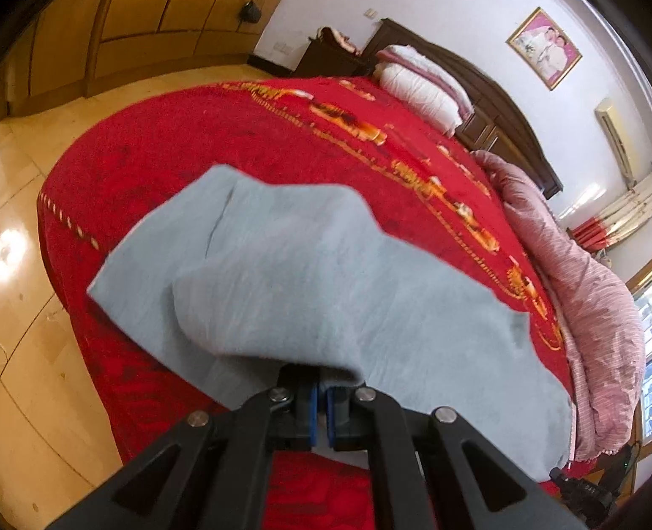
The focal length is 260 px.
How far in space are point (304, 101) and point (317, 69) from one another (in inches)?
62.03

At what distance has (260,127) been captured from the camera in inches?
9.90

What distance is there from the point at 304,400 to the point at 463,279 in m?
0.21

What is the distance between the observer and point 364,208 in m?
0.19

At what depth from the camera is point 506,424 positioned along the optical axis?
0.18 meters

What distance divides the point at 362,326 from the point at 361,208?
3.33 inches

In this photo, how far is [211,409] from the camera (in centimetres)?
11.2

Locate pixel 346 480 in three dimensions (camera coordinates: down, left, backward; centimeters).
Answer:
(13.2, -1.4, -11.8)

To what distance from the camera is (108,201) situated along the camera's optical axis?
0.396 feet

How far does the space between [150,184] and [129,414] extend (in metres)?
0.15

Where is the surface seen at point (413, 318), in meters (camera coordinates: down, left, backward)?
(0.039, -0.064, -0.181)

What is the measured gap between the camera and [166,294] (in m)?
0.12

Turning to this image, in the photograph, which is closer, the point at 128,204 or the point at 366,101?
the point at 128,204

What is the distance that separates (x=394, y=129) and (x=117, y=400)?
0.74m

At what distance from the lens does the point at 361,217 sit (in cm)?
18.5

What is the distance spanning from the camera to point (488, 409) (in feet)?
0.59

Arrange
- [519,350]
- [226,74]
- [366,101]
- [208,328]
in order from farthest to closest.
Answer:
[226,74] > [366,101] > [519,350] > [208,328]

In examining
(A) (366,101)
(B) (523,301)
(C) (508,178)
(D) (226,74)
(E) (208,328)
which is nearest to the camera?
(E) (208,328)

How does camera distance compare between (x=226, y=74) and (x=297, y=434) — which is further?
(x=226, y=74)

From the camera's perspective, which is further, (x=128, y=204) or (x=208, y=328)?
(x=128, y=204)

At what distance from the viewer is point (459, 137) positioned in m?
1.65

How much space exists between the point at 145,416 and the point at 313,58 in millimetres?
2044

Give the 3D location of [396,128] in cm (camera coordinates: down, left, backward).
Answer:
(-37.8, -19.9, -63.0)
